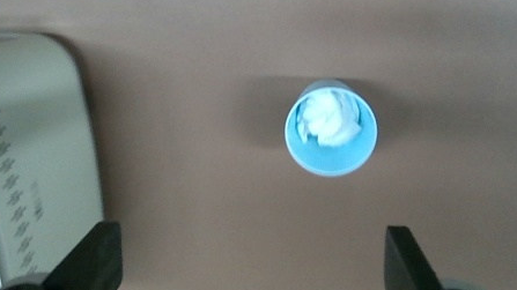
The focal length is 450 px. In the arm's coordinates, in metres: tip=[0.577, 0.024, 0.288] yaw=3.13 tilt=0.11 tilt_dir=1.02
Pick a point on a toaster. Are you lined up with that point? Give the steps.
Toaster: at (5, 191)
Spot straight below the gripper: (289, 88)
Error right in the image ≈ -0.203 m
Error up in the image ≈ -0.045 m
Image right, in the arm's axes = (cos(yaw), sin(yaw)) = (cos(3.13), sin(3.13)) = (-1.000, 0.012)
Image up, in the arm's axes = (-sin(yaw), cos(yaw)) = (-0.012, -1.000)
Move = error right · image right + error up · image up = -0.203 · (-1.000, 0.012) + (-0.045) · (-0.012, -1.000) = (0.204, 0.043) m
Goal = tip + move = (0.577, 0.024) + (0.204, 0.043) = (0.781, 0.067) m
Distance to move = √(0.204² + 0.043²) = 0.208 m
Lined up (within 0.02 m)? 0.208 ≥ 0.02, so no
